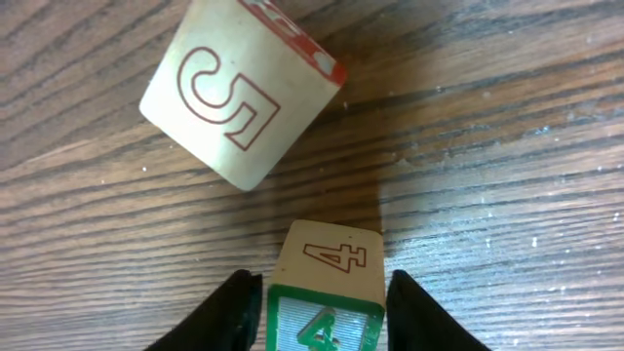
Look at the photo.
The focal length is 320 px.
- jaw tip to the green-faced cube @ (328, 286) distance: 0.016 m
